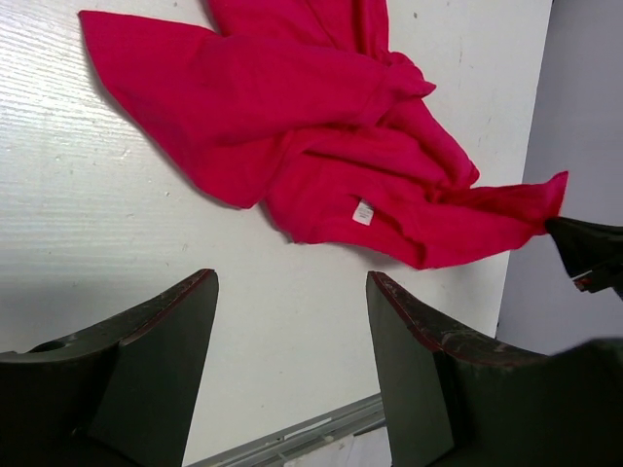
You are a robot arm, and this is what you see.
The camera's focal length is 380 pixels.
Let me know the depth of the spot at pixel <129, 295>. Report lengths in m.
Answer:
0.287 m
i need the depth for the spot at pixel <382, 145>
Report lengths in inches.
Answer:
14.5 in
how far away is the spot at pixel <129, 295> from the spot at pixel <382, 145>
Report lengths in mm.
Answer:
258 mm
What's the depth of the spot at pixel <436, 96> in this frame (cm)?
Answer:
49.5 cm
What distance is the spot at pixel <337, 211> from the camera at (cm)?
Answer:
38.4 cm
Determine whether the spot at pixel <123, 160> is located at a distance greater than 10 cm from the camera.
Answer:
yep
